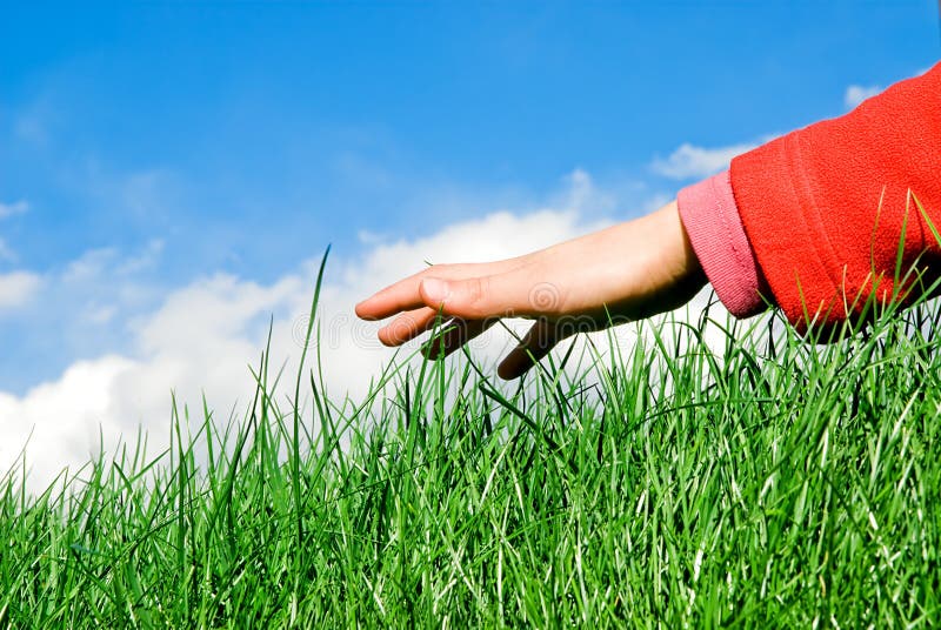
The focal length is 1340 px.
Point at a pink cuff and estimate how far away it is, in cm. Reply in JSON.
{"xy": [722, 245], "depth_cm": 65.7}
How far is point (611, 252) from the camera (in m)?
0.669
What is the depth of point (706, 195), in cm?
66.7
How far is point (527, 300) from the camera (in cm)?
66.8
